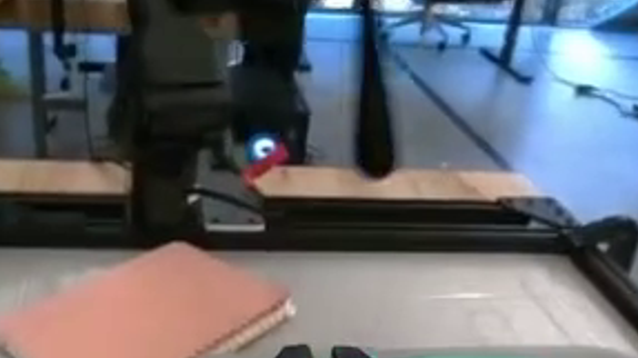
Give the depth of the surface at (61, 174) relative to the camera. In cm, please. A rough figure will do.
approx. 70 cm
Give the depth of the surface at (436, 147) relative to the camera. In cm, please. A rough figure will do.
approx. 327 cm
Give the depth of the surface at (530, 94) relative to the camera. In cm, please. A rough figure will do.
approx. 427 cm
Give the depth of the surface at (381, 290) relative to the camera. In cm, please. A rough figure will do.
approx. 57 cm
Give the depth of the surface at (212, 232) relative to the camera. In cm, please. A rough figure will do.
approx. 60 cm
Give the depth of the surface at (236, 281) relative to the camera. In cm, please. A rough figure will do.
approx. 55 cm
